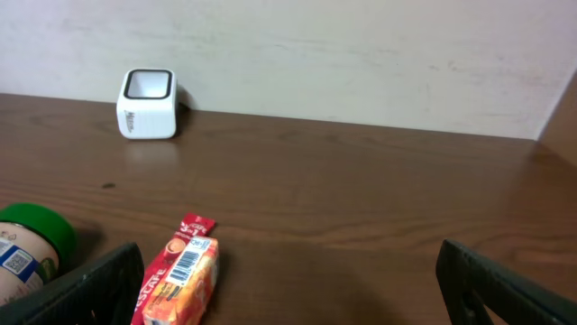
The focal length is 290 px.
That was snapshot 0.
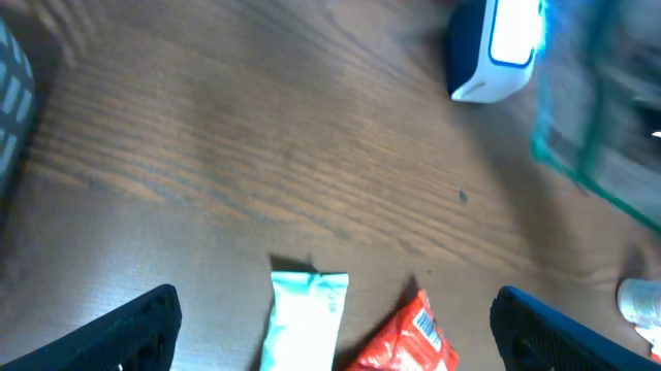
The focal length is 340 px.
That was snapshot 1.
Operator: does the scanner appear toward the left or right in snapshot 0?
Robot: Left
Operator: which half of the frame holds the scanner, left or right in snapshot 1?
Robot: Right
